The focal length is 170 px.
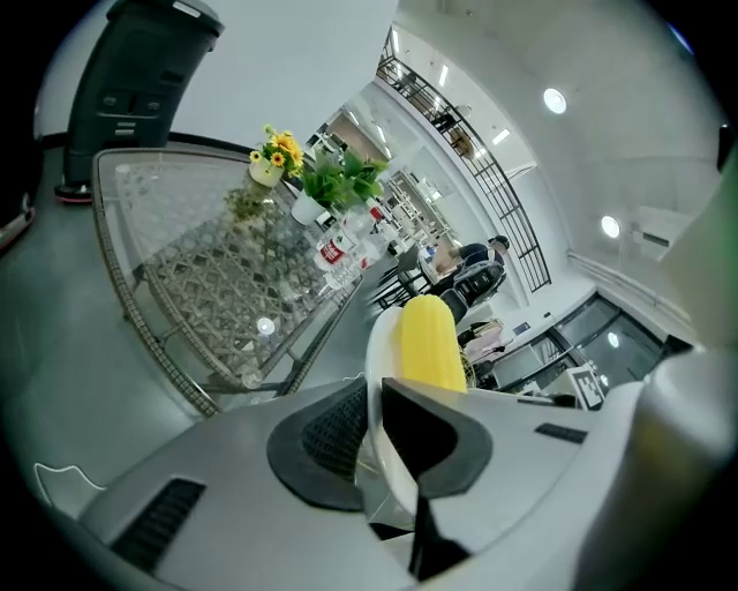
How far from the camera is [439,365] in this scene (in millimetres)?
124

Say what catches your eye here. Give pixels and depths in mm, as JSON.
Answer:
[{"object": "corn", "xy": [429, 344], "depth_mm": 130}, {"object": "plate", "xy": [375, 374], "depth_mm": 108}]

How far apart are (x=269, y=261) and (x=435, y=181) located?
4486mm

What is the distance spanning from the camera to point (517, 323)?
377.1cm

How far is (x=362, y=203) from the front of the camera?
46.7cm

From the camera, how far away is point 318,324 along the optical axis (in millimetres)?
379

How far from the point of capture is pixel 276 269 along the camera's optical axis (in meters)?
0.365

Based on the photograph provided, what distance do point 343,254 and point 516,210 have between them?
16.521 feet

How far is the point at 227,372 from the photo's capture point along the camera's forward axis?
0.607 feet

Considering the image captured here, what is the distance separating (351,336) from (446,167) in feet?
13.681

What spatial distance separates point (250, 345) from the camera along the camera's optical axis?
23.5 cm

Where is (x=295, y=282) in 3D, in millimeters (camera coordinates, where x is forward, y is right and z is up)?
(396, -182, 27)

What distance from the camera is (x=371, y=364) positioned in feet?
0.361

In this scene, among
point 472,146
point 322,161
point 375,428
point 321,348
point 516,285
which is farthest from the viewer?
point 516,285

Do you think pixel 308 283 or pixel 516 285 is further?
pixel 516 285

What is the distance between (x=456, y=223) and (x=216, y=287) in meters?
4.747

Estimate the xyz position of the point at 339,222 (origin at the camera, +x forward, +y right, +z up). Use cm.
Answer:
(48.8, -9.5, 21.0)

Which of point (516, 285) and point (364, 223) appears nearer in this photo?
point (364, 223)
